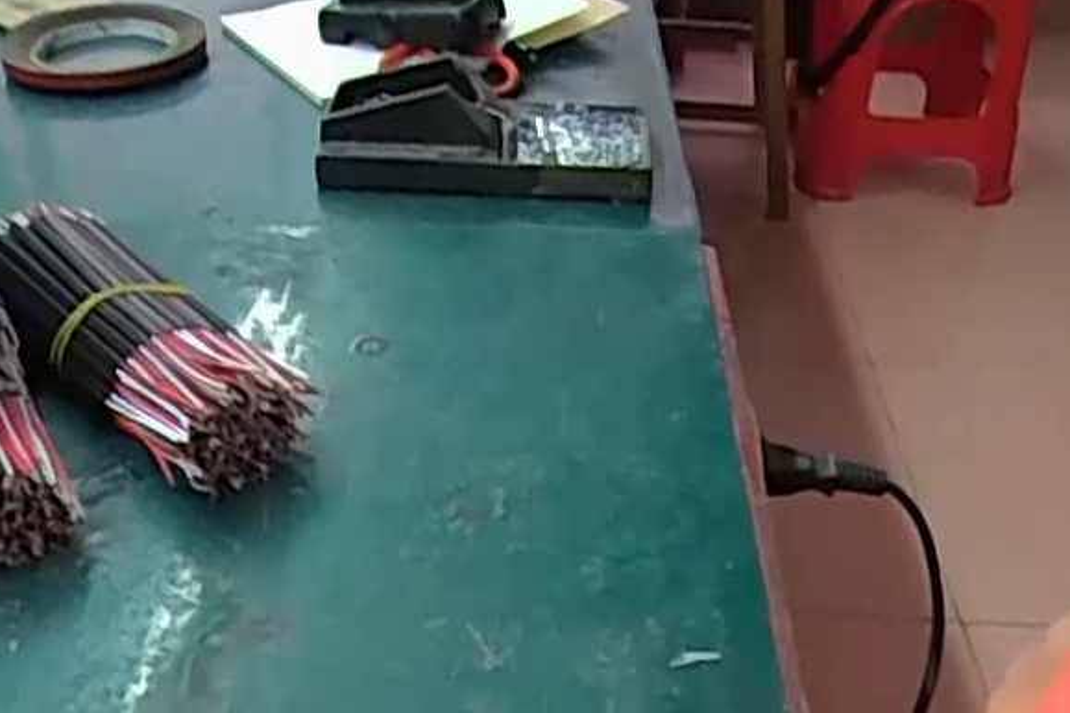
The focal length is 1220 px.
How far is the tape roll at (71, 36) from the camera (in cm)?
73.0
